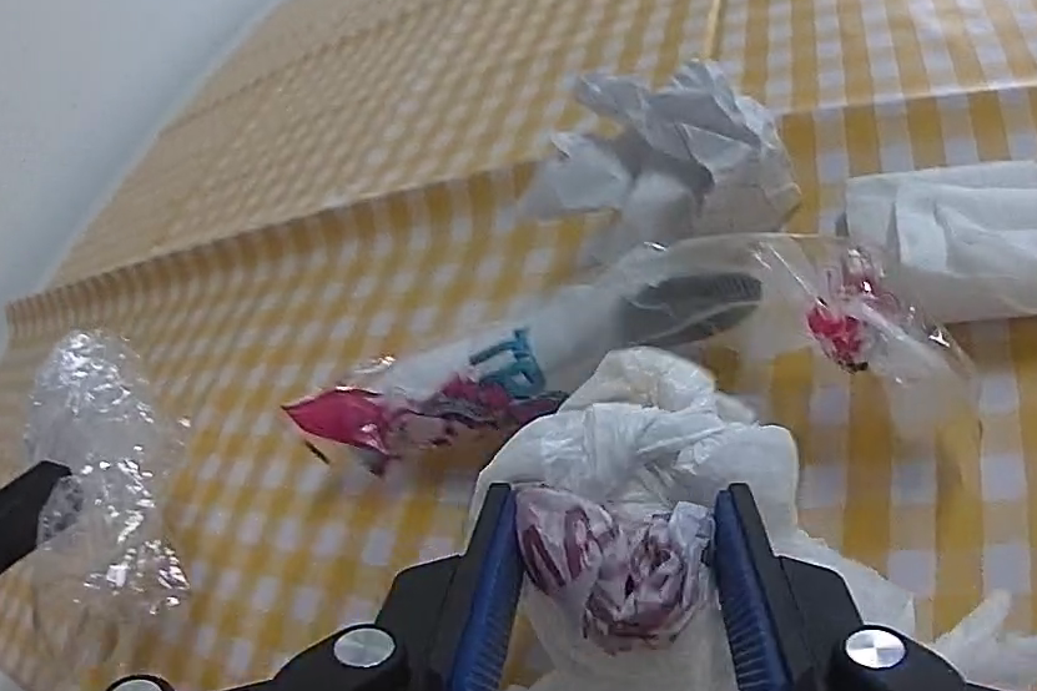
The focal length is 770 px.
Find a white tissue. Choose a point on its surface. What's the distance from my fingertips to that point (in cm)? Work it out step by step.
Where the fingertips would meet: at (621, 532), depth ≈ 12.9 cm
White tissue: at (698, 160), depth ≈ 20.7 cm
Forward = object depth - fingertip depth = 20.7 - 12.9 = 7.8 cm
Right of the fingertips ≈ 2.2 cm
Down from the fingertips ≈ -8.1 cm
Total distance = sqrt(forward^2 + right^2 + down^2) = sqrt(7.8^2 + 2.2^2 + (-8.1)^2) = 11.5 cm
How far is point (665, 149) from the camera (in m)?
0.21
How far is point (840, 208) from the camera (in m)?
0.23
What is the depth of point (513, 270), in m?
0.27
